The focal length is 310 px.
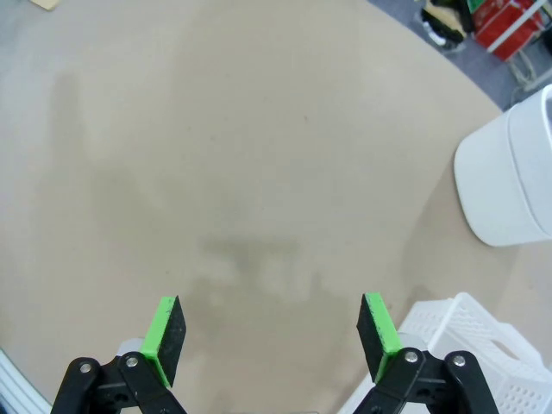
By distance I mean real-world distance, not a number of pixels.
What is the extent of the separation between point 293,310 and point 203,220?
109 millimetres

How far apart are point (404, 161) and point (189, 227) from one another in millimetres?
213

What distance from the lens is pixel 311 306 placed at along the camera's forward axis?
0.261 metres

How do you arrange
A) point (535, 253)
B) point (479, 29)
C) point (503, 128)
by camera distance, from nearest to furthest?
point (503, 128) < point (535, 253) < point (479, 29)

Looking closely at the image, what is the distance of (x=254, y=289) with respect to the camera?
259mm

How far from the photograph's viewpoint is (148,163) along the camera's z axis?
0.265 m

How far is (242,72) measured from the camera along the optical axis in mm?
287

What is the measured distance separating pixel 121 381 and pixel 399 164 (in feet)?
0.948

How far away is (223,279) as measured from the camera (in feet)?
0.845

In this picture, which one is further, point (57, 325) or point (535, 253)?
point (535, 253)

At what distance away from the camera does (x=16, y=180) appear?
9.73 inches

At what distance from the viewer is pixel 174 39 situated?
0.287 m

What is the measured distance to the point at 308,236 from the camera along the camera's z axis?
0.270 m

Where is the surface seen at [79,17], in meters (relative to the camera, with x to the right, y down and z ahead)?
(-0.249, -0.251, 0.281)

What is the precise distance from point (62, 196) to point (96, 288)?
95 millimetres

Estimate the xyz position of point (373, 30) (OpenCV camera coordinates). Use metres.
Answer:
(0.116, -0.220, 0.315)

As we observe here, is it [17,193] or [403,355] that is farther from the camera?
[17,193]

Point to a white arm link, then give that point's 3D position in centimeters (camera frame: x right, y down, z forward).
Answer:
(509, 181), at (19.9, -2.9, 21.4)
